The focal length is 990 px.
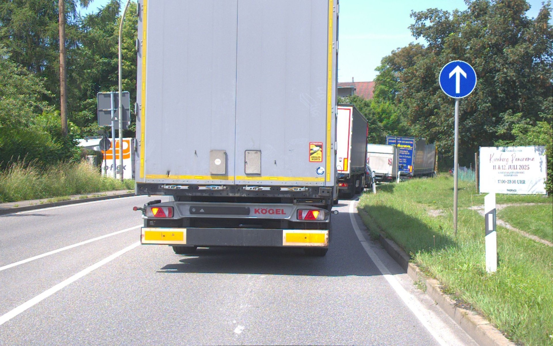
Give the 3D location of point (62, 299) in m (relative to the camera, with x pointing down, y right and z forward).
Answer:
(1.35, -2.22, 10.34)

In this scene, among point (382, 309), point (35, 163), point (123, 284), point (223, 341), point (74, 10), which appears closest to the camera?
point (223, 341)

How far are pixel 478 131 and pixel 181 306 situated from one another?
32.0 meters

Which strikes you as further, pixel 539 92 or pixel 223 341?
pixel 539 92

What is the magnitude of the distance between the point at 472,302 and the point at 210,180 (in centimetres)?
429

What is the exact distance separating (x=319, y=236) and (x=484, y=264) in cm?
210

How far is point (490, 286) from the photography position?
10262 millimetres

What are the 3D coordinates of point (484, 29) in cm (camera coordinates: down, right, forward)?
(-584, 881, 4141)

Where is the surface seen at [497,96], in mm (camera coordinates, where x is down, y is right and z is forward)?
(-2984, 9145, 40434)

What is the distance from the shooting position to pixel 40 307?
986 centimetres

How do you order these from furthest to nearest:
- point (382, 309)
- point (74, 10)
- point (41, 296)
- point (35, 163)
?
point (74, 10) → point (35, 163) → point (41, 296) → point (382, 309)

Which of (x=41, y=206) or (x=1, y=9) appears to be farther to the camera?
(x=1, y=9)

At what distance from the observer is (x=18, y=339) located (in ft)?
26.7

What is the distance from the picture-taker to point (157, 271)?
42.2ft

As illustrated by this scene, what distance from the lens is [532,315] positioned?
776 centimetres

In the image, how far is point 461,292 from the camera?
9.85 meters

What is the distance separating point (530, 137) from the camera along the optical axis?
3688cm

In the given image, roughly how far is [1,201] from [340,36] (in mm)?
17257

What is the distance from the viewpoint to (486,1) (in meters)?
42.8

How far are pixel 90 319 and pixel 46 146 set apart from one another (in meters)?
27.0

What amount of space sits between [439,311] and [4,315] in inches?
167

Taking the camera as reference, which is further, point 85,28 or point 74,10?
point 85,28

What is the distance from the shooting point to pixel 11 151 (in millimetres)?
31070
